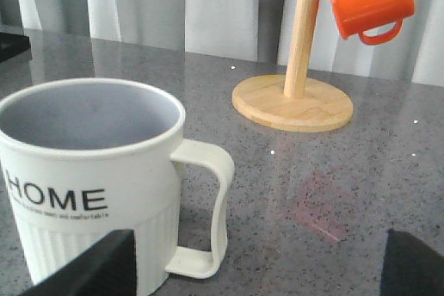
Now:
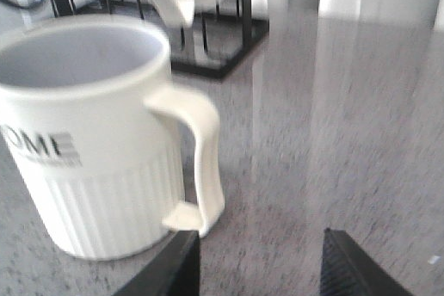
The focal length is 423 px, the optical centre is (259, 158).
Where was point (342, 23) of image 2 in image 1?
[104, 40]
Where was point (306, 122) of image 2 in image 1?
hidden
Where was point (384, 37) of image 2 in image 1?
[134, 51]
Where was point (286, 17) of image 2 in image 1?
[55, 33]
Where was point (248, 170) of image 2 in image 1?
out of view
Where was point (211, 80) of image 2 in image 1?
out of view
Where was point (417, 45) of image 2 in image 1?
[159, 57]
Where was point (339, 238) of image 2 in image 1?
on the gripper
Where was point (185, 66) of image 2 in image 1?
out of view
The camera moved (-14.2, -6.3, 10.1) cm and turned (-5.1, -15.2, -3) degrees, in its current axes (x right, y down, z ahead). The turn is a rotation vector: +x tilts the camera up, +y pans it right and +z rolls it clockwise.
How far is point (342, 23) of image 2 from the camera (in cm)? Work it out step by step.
In image 1: (104, 40)
Lens distortion: small
Corrected for the turn = (104, 40) rotated by (5.1, 15.2, 3) degrees = (227, 1)
Shift in x = 227 - 342 = -115 px
Pixels from centre = 227 - 259 = -32 px
Depth = (focal length × move right - pixels from centre × move ahead) / shift = (423 × (-14.2) - (-32) × 10.1) / (-115) = (-6006.6 - (-323.2)) / (-115) = -5683.4 / (-115) = 49.4 cm
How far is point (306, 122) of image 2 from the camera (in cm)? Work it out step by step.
In image 1: hidden, so can't triangulate
Estimated depth ≈ 33.2 cm
